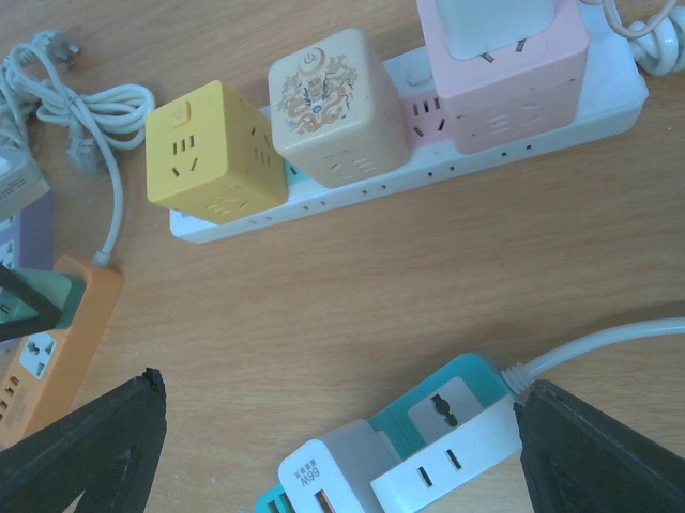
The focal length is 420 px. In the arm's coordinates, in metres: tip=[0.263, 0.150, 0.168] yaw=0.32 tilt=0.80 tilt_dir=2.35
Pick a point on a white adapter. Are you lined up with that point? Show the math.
White adapter: pixel (332, 470)
Where the gripper would land if lowered straight down: (449, 378)
Gap right in the image ≈ -0.040 m
Gap up in the image ≈ -0.035 m
Image right, in the arm's axes = (cos(yaw), sin(yaw)) = (cos(0.32), sin(0.32)) = (0.949, 0.315)
Image up, in the arm's axes = (-sin(yaw), cos(yaw)) = (-0.315, 0.949)
Move = gap right × image right + gap up × image up = -0.040 × (0.949, 0.315) + (-0.035) × (-0.315, 0.949) = (-0.027, -0.046) m
Goal = tip + move = (0.263, 0.150) + (-0.027, -0.046) = (0.236, 0.104) m
Length of the move = √((-0.027)² + (-0.046)²) = 0.053 m
Lined up (within 0.02 m)? 0.053 ≥ 0.02, so no
